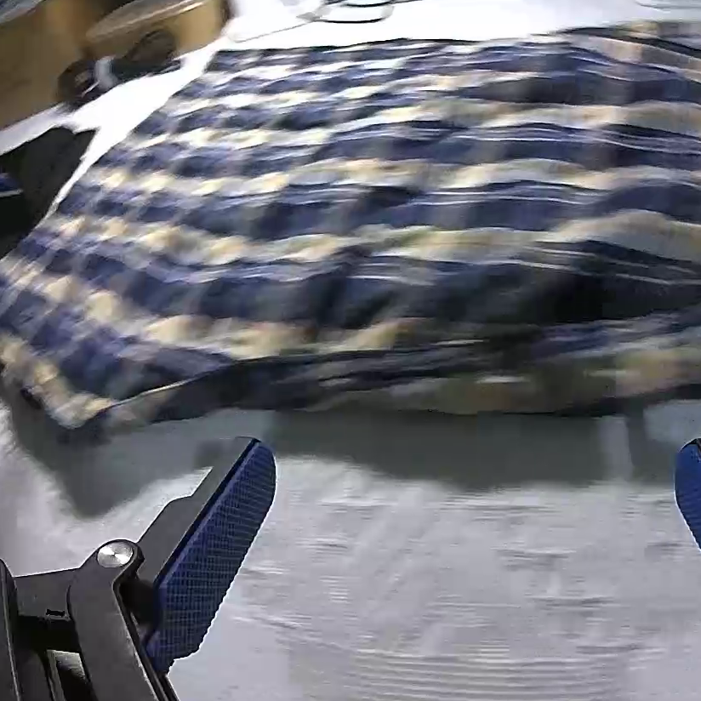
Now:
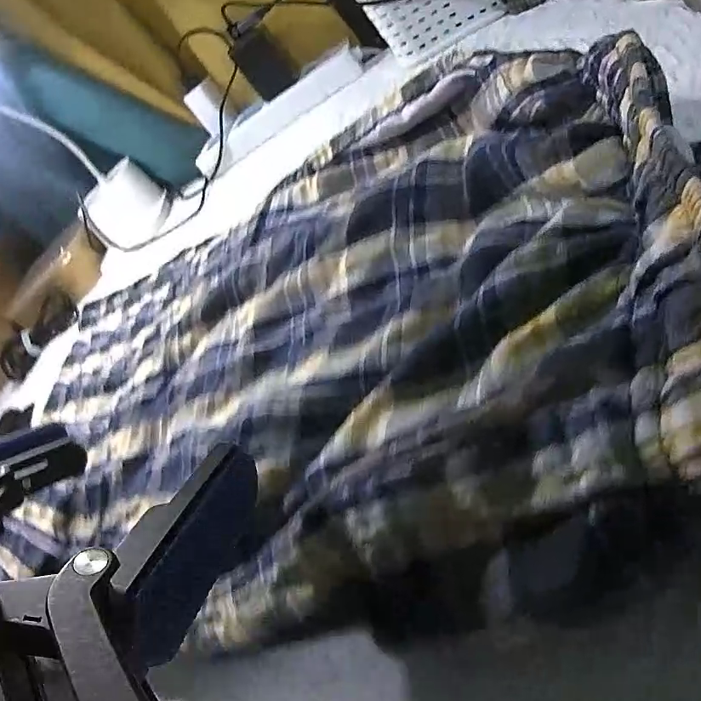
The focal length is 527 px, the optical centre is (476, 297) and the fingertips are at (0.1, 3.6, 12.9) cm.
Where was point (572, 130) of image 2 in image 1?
out of view
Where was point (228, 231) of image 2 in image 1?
[510, 42]
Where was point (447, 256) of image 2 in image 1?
out of view
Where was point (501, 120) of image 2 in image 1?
out of view
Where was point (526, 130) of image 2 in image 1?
out of view
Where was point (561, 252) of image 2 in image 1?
out of view
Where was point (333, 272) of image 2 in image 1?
out of view
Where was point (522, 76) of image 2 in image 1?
out of view
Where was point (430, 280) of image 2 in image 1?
out of view
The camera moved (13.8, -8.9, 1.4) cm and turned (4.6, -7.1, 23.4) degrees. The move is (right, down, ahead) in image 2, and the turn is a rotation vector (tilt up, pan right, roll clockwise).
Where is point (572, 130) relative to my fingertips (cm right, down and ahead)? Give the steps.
In image 1: out of view, so can't triangulate
Depth: about 15.0 cm
Right of the camera: about 2.9 cm
Down from the camera: about -5.0 cm
From the fingertips = (right, down, depth) - fingertips = (2.9, -5.0, 15.0) - (0.1, 3.6, 12.9) = (2.8, -8.6, 2.1) cm
Is that point where the fingertips would close? no
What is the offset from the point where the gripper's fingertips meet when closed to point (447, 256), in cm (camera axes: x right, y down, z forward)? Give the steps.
In image 1: out of view, so can't triangulate
Depth: about 16.1 cm
Right of the camera = (x - centre x) * depth / focal length = (447 - 476) * 16.1 / 527 = -0.9 cm
Down from the camera = (y - centre y) * depth / focal length = (256 - 297) * 16.1 / 527 = -1.3 cm
From the fingertips = (right, down, depth) - fingertips = (-0.9, -1.3, 16.1) - (0.1, 3.6, 12.9) = (-1.0, -4.9, 3.2) cm
Is that point where the fingertips would close? no
